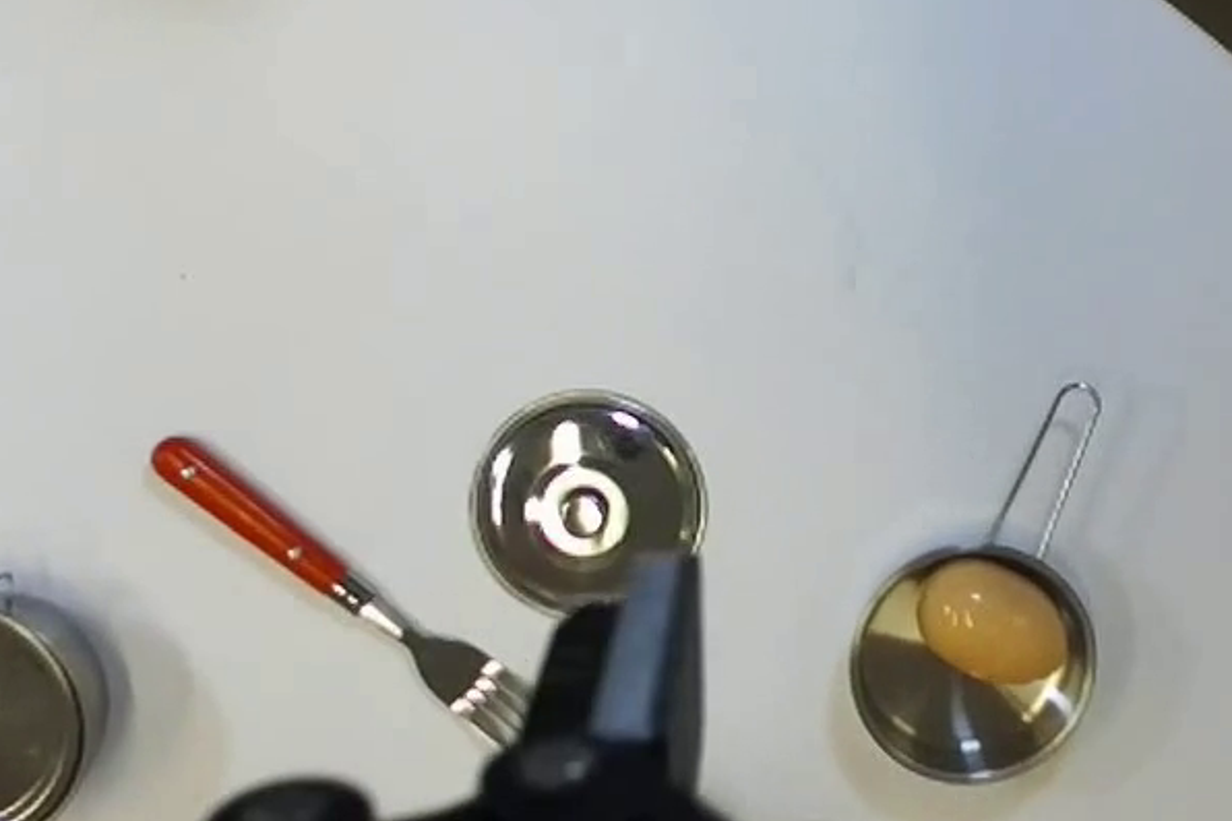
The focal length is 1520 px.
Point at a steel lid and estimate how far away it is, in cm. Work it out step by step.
Location: (588, 474)
Edge pixels: (483, 557), (677, 435)
Apparent size = √((677 - 483)² + (557 - 435)²) = 229 px
Actual size ≈ 9.1 cm
Depth = focal length · actual size / apparent size = 1520 · 9.1 / 229 = 60.4 cm
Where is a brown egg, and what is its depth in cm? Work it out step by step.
Location: (982, 609)
Edge pixels: (921, 587), (1065, 659)
Apparent size = √((1065 - 921)² + (659 - 587)²) = 161 px
Actual size ≈ 6.2 cm
Depth = focal length · actual size / apparent size = 1520 · 6.2 / 161 = 58.5 cm
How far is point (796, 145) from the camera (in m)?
0.586
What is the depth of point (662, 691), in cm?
12.8
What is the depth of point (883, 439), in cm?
60.6
